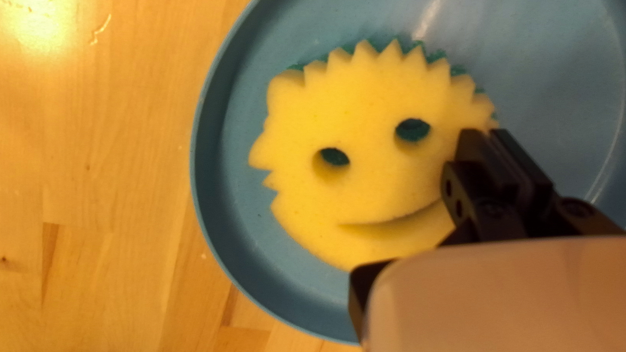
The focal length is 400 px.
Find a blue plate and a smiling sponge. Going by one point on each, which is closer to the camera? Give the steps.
Blue plate: at (565, 70), depth ≈ 20.4 cm
Smiling sponge: at (362, 123), depth ≈ 15.3 cm
Compare the depths: 15.3 < 20.4
Answer: smiling sponge
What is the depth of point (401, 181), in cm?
16.2
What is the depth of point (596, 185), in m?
0.240
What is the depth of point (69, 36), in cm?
17.2
